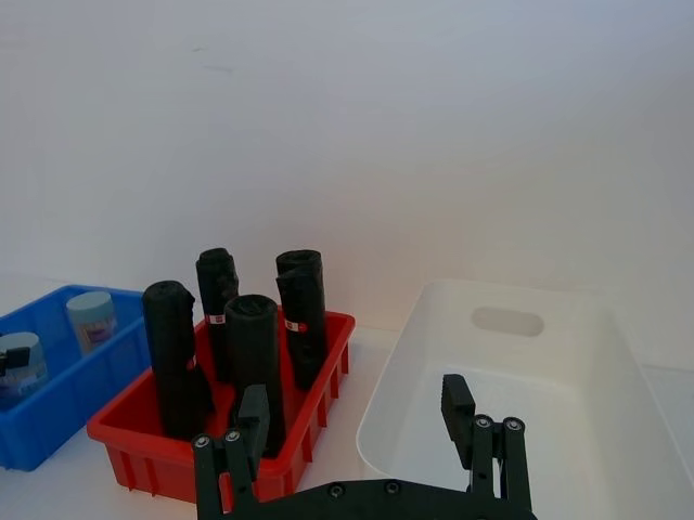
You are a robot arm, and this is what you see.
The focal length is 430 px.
### At what distance from the camera does the black roll at (299, 268) appear?
About 42.7 cm

### In the real world, how long is the black roll at (299, 268)?
About 15.7 cm

### Find the true width of the black roll at (299, 268).
About 4.2 cm

